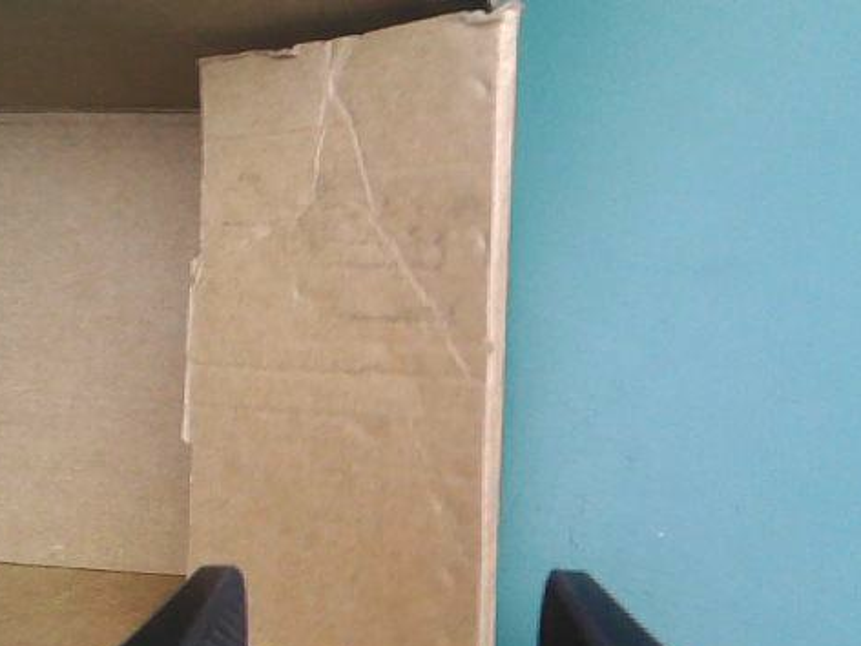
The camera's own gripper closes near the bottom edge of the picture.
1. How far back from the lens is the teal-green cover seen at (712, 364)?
34.3 cm
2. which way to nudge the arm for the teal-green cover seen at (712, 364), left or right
right
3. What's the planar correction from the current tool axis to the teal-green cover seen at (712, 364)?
12.3 cm right; 3.7 cm down
